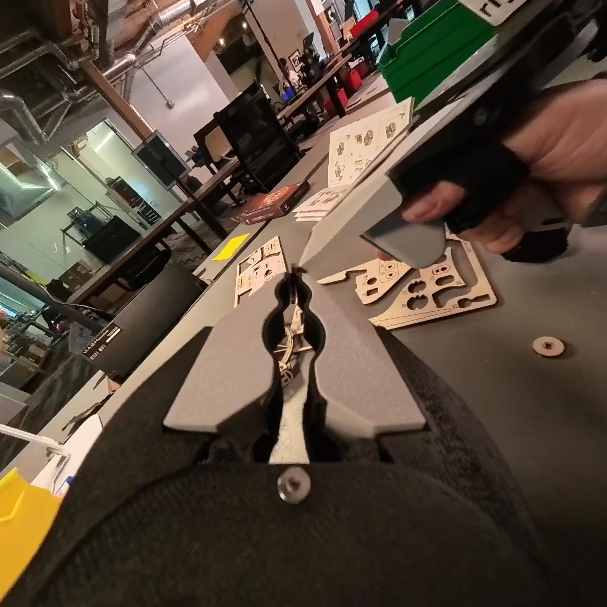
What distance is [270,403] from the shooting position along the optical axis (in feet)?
0.23

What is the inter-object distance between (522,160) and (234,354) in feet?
0.45

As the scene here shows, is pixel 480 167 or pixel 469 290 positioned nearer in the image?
pixel 480 167

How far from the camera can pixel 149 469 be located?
0.181ft

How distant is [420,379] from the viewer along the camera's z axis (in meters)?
0.08

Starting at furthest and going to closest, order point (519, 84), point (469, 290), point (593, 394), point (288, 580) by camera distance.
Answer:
point (469, 290)
point (593, 394)
point (519, 84)
point (288, 580)

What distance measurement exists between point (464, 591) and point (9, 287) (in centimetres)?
699.4

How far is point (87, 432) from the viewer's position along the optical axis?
373mm

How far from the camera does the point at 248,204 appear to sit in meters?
0.67

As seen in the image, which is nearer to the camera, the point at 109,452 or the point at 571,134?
the point at 109,452

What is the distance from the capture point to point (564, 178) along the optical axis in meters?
0.12

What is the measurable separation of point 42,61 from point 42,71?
136mm

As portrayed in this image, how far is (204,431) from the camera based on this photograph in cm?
6.3

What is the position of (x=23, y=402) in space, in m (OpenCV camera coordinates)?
(-4.017, 1.417, 3.744)

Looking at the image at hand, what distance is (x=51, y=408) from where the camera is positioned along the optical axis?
9.873ft

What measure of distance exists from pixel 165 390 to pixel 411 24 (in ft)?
2.52

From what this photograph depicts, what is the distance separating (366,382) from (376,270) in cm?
19.2

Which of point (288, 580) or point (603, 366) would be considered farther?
point (603, 366)

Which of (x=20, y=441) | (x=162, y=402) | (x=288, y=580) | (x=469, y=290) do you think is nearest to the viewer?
(x=288, y=580)

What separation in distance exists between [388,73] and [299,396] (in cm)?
52.1

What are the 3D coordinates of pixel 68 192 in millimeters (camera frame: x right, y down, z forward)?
(-4288, -2013, 4756)

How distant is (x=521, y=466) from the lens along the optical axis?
0.12 metres

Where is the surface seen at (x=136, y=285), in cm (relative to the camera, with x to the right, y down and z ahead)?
(-167.0, -17.9, 263.3)
